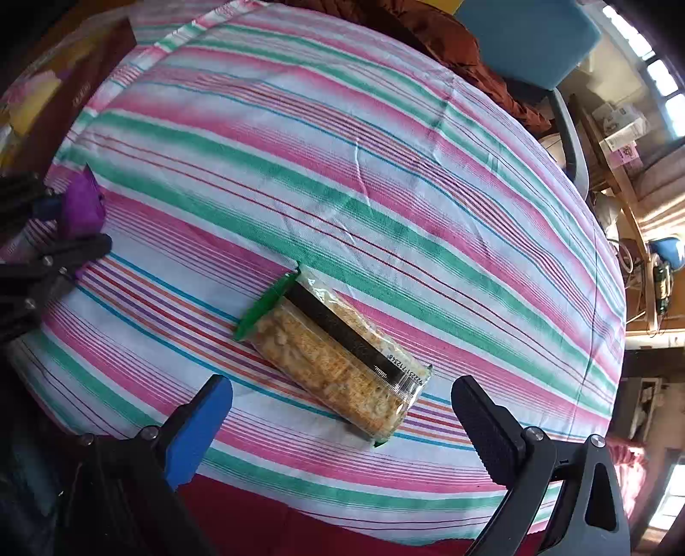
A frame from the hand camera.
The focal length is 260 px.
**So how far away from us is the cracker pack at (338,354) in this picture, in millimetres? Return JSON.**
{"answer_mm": 130}

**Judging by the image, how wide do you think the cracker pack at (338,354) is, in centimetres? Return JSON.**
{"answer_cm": 4.9}

